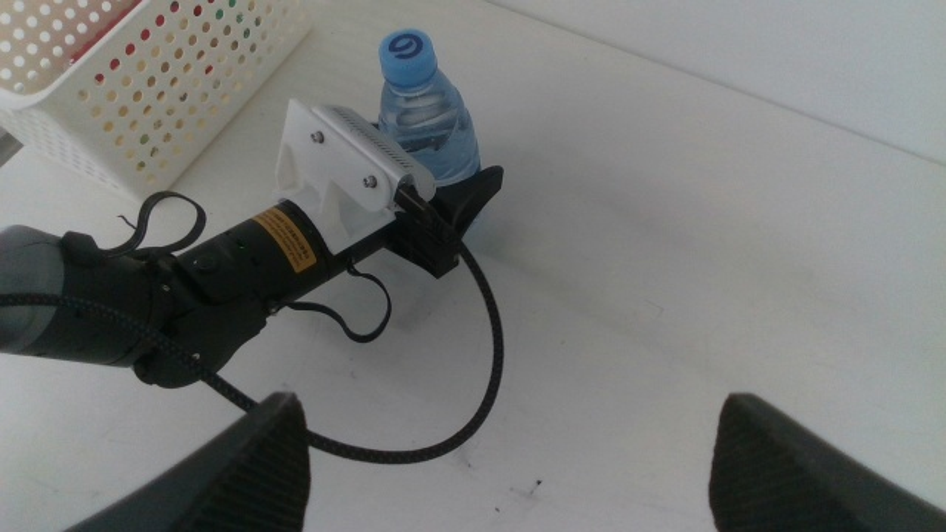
How distant is the bottle at 429,120 from the gripper fingertips? Roughly is fine.

12 inches

